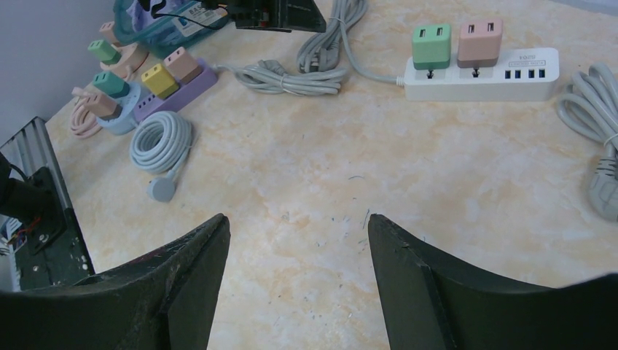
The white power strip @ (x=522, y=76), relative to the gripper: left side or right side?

The answer is right.

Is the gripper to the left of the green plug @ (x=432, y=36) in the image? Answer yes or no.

Yes.

